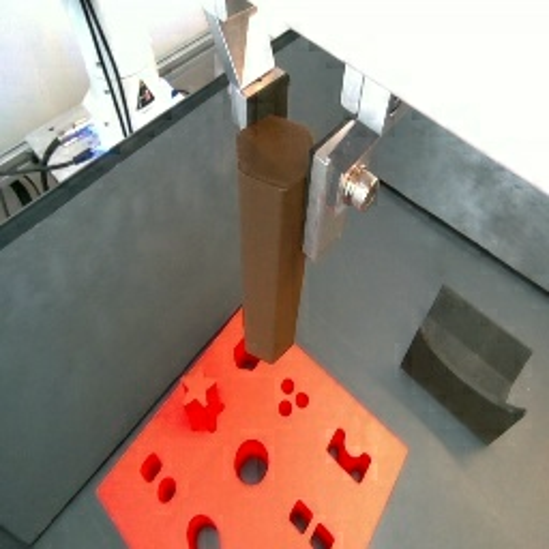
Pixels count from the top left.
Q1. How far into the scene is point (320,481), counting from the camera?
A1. 34.0 cm

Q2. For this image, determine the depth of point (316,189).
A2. 11.5 cm

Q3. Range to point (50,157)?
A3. 61.0 cm

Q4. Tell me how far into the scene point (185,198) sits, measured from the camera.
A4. 44.7 cm

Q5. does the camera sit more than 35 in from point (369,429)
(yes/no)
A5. no

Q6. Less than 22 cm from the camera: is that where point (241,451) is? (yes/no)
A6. no

